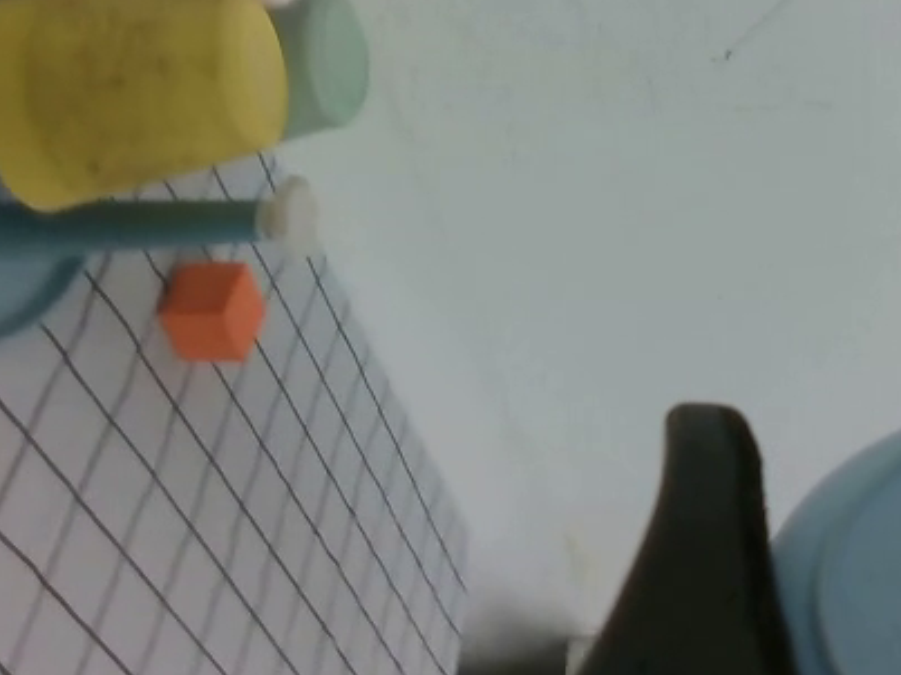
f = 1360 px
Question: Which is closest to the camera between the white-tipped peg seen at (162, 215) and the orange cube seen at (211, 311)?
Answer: the white-tipped peg

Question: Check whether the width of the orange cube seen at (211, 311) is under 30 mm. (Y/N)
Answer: N

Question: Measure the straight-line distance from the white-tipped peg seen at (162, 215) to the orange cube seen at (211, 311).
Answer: 170 mm

